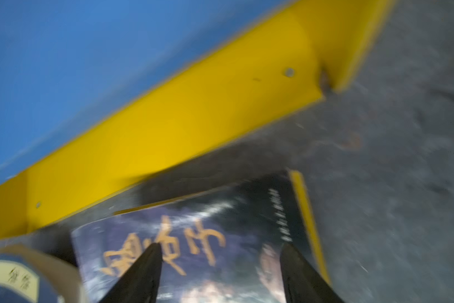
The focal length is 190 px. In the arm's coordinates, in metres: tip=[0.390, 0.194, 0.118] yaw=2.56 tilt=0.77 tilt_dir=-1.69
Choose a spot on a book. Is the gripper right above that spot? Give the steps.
Book: pixel (222, 230)
Where the gripper would land: (249, 229)
Gap right in the picture ≈ -0.024 m
Gap up in the picture ≈ -0.002 m
Picture right, in the arm's axes = (cos(yaw), sin(yaw)) = (cos(2.56), sin(2.56)) = (-0.836, 0.549)
Picture up, in the arm's axes = (-sin(yaw), cos(yaw)) = (-0.549, -0.836)
Move = gap right * picture right + gap up * picture up = -0.024 * (-0.836, 0.549) + (-0.002) * (-0.549, -0.836) = (0.021, -0.012) m
New position = tip + move = (0.390, 0.194) + (0.021, -0.012) = (0.411, 0.182) m
Length of the move = sqrt(0.021^2 + (-0.012)^2) = 0.024 m
Lined up (within 0.02 m)? 0.024 >= 0.02, so no
